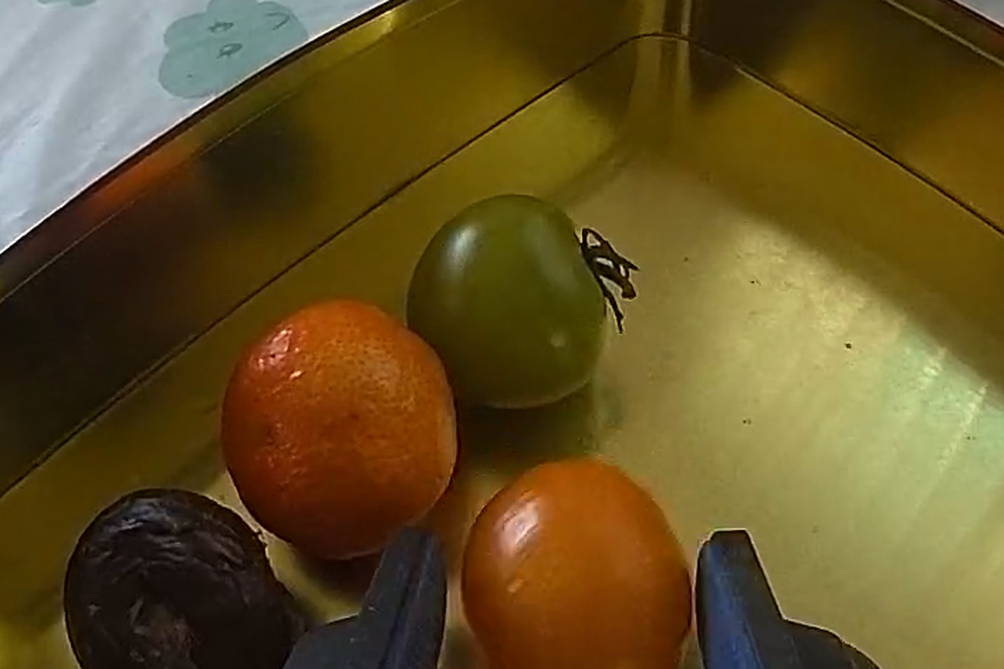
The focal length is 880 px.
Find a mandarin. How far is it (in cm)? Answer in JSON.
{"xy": [342, 423], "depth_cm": 12.7}
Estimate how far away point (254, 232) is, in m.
0.17
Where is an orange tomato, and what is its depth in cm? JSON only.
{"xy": [577, 644], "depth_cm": 11.5}
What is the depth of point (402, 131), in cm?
18.4
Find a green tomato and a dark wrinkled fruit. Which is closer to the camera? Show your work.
Green tomato: pixel (513, 303), depth ≈ 14.4 cm
Dark wrinkled fruit: pixel (172, 615), depth ≈ 11.5 cm
Compare the depths: 11.5 < 14.4
Answer: dark wrinkled fruit
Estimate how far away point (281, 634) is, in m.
0.12
